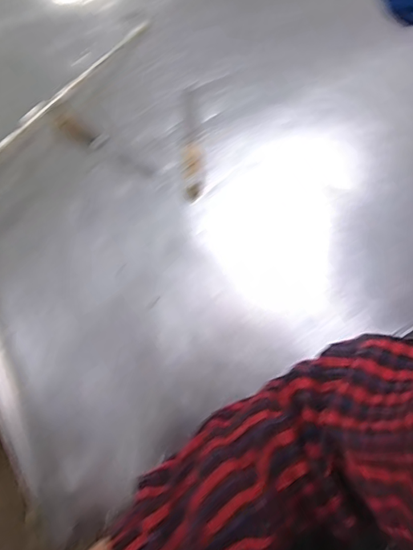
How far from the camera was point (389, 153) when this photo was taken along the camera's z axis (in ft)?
2.177

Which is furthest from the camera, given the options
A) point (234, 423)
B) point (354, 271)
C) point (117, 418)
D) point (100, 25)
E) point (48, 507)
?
point (100, 25)

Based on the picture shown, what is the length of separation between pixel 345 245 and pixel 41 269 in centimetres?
42.3

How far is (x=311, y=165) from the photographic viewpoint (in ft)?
2.165

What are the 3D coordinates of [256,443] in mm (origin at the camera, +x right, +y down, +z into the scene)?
(34, 108, 320)

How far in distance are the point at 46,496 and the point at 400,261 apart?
52.1cm

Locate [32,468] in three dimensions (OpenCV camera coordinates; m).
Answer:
(-0.182, 0.195, 0.505)

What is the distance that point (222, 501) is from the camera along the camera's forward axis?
0.317 metres

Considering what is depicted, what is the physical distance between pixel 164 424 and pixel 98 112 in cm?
43.4

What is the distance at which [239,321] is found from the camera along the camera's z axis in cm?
58.4

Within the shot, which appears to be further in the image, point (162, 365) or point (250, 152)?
point (250, 152)

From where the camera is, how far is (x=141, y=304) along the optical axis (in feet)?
1.931

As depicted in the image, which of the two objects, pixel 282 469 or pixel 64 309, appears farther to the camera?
pixel 64 309

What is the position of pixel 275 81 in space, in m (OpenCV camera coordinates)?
(0.115, -0.324, 0.689)

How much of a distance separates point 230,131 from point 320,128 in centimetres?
14.4

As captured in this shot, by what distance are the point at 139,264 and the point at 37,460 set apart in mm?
243

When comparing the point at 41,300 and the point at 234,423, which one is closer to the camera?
the point at 234,423

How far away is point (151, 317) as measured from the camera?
23.02 inches

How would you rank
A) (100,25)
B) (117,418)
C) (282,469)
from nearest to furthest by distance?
(282,469) < (117,418) < (100,25)

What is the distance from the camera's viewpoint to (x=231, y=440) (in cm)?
33.4

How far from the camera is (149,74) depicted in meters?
0.663

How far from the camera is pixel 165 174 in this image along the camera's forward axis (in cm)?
62.6
